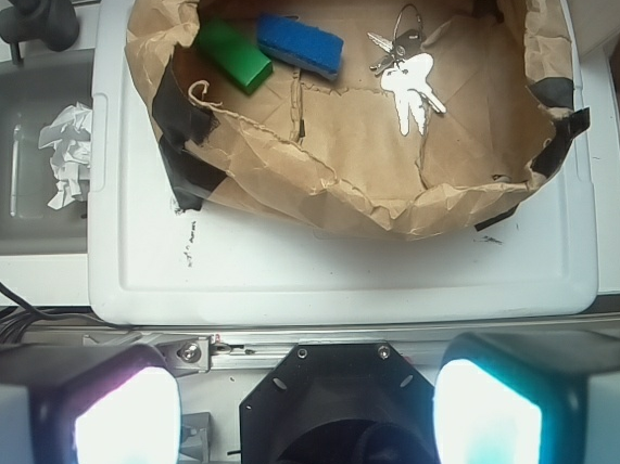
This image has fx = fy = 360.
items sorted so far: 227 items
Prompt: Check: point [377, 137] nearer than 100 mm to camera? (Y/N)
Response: N

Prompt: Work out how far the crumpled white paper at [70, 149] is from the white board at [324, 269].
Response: 240 mm

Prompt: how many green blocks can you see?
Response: just one

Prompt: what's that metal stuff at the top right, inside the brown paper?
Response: a bunch of keys

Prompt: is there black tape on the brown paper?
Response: yes, there are pieces of black tape on it.

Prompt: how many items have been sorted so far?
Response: 227 items

